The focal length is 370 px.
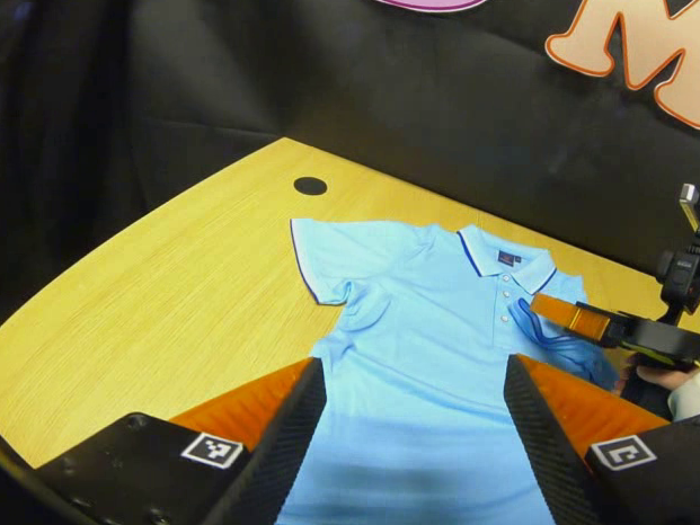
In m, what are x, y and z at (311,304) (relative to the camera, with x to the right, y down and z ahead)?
(-0.040, 0.049, 0.364)

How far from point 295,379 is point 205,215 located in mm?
356

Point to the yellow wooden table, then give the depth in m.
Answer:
(174, 311), 0.318 m

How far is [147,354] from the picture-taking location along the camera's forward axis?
0.904 ft

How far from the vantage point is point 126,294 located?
1.030ft

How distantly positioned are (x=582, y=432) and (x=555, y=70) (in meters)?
0.515

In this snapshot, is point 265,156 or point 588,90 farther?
point 265,156

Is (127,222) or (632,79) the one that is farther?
(127,222)

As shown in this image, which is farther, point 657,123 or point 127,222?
point 127,222

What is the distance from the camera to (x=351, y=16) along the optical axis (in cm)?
43.9

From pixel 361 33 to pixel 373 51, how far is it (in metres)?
0.041

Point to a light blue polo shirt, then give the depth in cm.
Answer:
[422,435], 26.5 cm

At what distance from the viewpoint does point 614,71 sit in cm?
33.3

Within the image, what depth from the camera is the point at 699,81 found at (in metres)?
0.267

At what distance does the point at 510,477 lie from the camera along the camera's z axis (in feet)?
0.748

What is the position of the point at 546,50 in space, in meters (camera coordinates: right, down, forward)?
(0.259, -0.331, 0.359)

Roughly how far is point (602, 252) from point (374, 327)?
46.3 centimetres

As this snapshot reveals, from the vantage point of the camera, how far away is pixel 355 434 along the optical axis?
261 millimetres

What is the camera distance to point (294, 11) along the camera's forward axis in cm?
46.2
